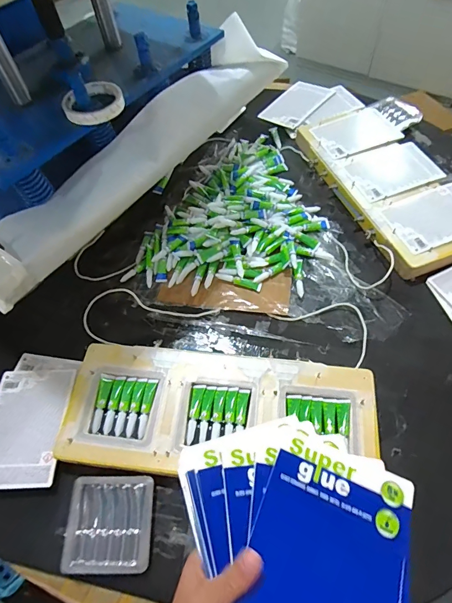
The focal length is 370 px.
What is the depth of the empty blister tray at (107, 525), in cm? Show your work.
Edges: (107, 476), (107, 575)
True span: about 12.6 cm
Span in pixels = 575 - 476 = 99 px
Depth = focal length * true span / span in pixels = 370 * 12.6 / 99 = 47.1 cm
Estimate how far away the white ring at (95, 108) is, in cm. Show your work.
Edges: (61, 103), (125, 103)
True span: about 9.8 cm
Span in pixels = 125 - 61 = 64 px
Depth = focal length * true span / span in pixels = 370 * 9.8 / 64 = 56.7 cm
